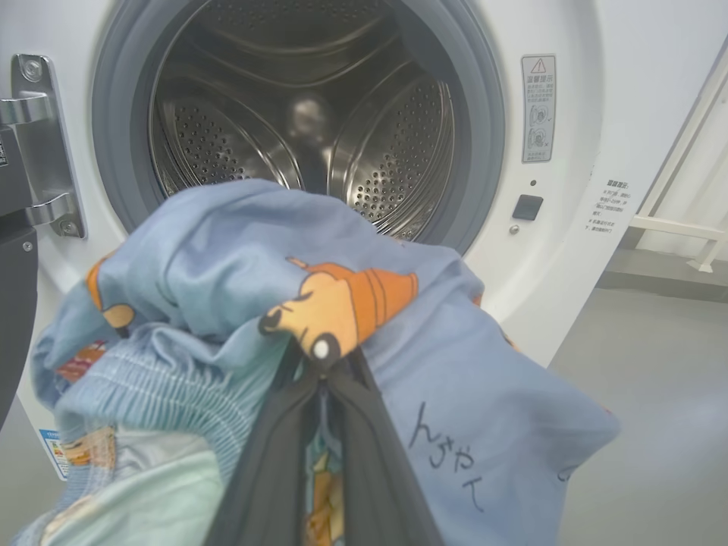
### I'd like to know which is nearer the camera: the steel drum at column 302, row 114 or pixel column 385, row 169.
the steel drum at column 302, row 114

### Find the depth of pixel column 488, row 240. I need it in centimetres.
36.2 cm

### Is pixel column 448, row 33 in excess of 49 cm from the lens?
no

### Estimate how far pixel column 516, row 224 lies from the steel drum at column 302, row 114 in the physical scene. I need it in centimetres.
36.7 cm

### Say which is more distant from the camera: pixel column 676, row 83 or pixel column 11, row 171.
pixel column 676, row 83

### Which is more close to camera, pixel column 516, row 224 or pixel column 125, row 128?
pixel column 125, row 128

